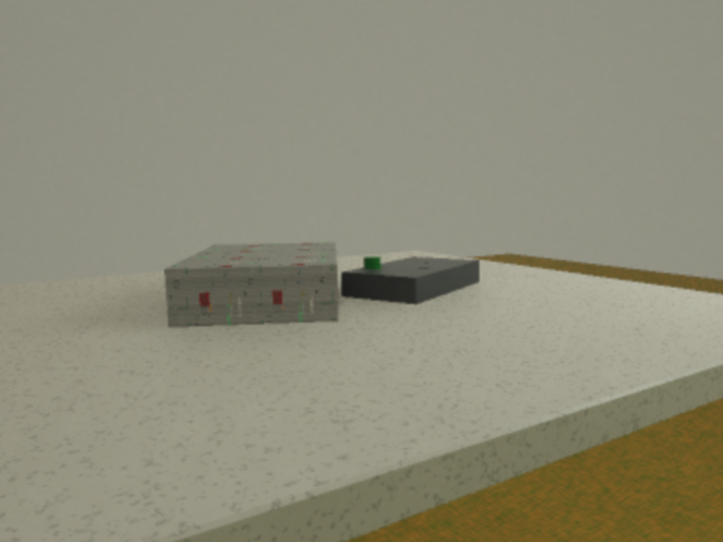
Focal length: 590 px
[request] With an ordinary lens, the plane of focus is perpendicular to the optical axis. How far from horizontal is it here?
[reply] around 82°
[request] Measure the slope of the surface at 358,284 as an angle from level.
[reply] around 90°
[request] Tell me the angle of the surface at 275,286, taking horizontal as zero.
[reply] around 90°
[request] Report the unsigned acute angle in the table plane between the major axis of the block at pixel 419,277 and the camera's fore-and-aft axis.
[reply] around 35°
